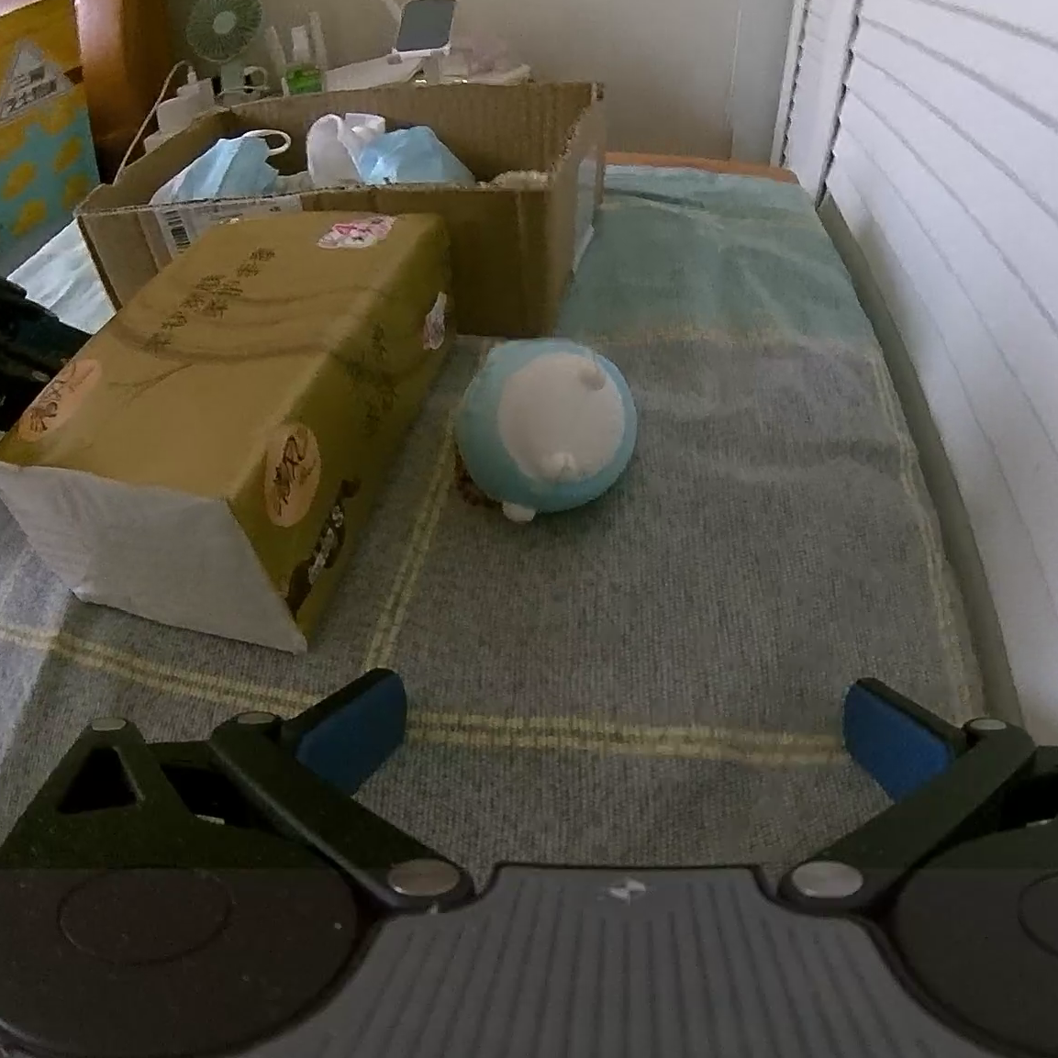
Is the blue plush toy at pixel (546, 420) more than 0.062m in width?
No
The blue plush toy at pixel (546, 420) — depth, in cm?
16.2cm
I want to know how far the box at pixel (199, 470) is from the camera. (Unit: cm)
12.1cm
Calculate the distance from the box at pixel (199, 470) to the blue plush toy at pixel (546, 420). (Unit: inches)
3.2in
